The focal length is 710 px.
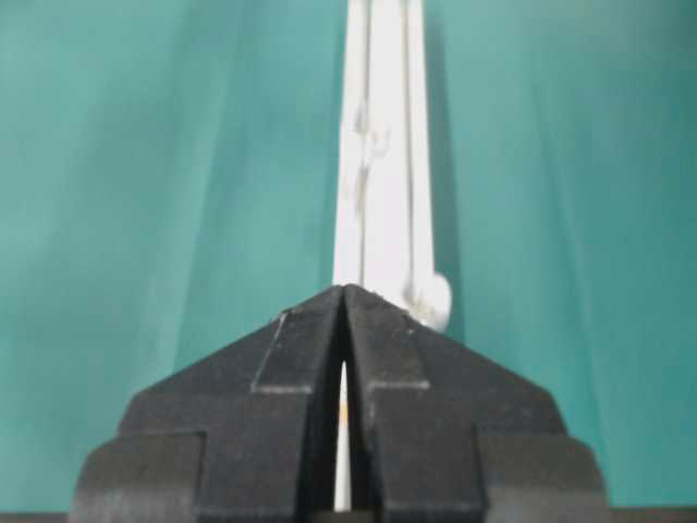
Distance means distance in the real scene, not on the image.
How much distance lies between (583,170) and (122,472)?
1.593ft

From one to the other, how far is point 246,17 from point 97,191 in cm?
21.0

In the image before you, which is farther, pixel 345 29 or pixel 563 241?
pixel 345 29

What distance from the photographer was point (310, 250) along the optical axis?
1.492 feet

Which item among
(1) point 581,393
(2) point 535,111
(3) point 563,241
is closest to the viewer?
(1) point 581,393

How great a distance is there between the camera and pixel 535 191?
0.494 meters

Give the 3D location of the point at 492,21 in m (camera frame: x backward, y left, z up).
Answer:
(-0.596, -0.126, 0.211)

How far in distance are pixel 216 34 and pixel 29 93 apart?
0.151 metres

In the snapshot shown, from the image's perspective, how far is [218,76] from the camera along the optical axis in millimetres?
545

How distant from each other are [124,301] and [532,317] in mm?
248

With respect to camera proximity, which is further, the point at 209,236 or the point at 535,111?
the point at 535,111

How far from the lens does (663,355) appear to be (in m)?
0.424

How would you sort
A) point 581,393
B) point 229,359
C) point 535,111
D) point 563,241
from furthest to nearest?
point 535,111 → point 563,241 → point 581,393 → point 229,359

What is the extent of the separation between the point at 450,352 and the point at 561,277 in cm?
37.3

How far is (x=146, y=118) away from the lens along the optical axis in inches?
20.31

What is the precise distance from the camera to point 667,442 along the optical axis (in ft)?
1.292

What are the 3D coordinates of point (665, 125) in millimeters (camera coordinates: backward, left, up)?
(-536, -245, 111)

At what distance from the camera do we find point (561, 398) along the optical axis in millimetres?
406

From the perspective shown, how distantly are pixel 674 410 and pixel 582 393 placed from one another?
5.3 cm

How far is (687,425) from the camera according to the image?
400 mm

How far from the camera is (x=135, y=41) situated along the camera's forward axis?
561 mm

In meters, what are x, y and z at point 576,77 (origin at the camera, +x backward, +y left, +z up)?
(-0.561, -0.185, 0.154)

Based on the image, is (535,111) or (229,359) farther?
(535,111)
